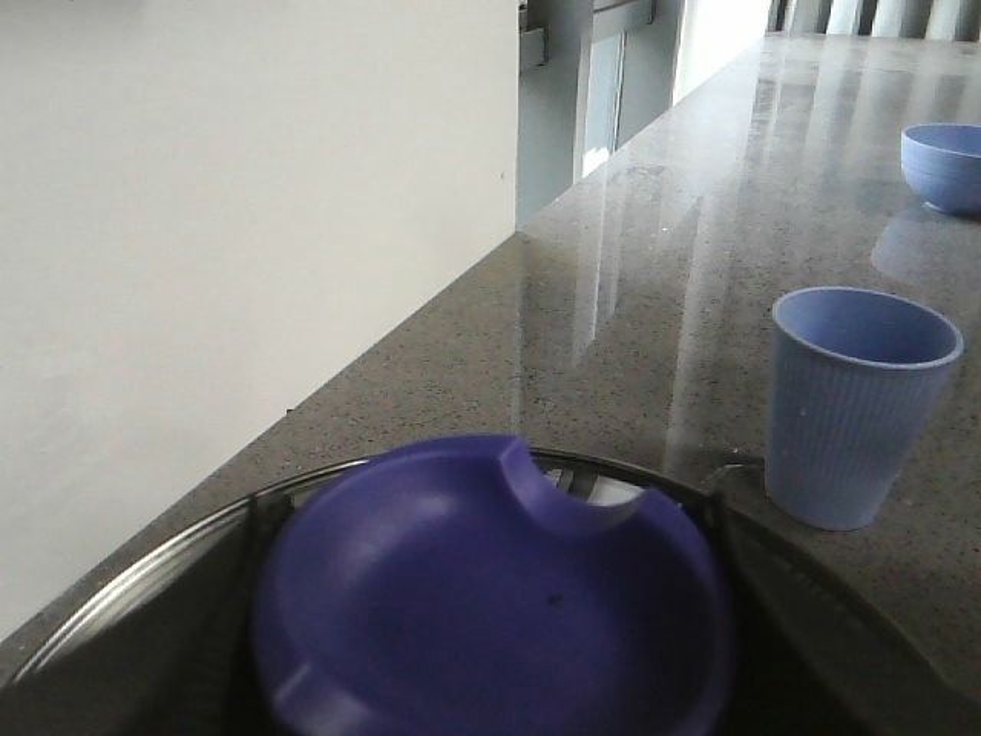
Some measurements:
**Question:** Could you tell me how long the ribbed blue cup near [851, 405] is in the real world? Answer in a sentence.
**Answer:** I'd say 12.0 cm.

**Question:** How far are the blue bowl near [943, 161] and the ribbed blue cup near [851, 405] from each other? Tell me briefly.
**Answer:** ~55.2 cm

